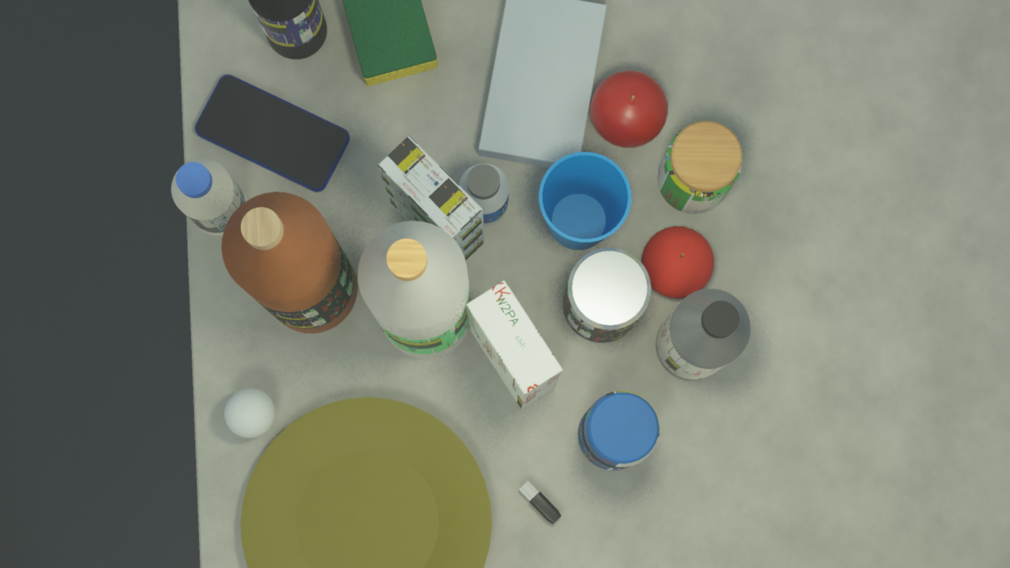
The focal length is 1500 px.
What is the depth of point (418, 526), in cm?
139.8
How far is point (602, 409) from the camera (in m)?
1.288
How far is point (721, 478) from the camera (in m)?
1.410
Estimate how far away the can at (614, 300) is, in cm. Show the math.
Physical size ~ 7.3 cm
Opposite edges: (570, 273), (640, 316)
Size in pixels = sqrt((640 - 570)**2 + (316 - 273)**2) = 82 px
Depth = focal length * physical size / size in pixels = 1500 * 7.3 / 82 = 133.5 cm
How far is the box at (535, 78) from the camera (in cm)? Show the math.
Physical size ~ 9.7 cm
Opposite edges: (492, 71), (592, 88)
Size in pixels = sqrt((592 - 492)**2 + (88 - 71)**2) = 101 px
Depth = focal length * physical size / size in pixels = 1500 * 9.7 / 101 = 144.1 cm
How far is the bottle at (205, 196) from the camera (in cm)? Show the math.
Physical size ~ 5.4 cm
Opposite edges: (187, 216), (228, 173)
Size in pixels = sqrt((228 - 187)**2 + (216 - 173)**2) = 59 px
Depth = focal length * physical size / size in pixels = 1500 * 5.4 / 59 = 137.3 cm
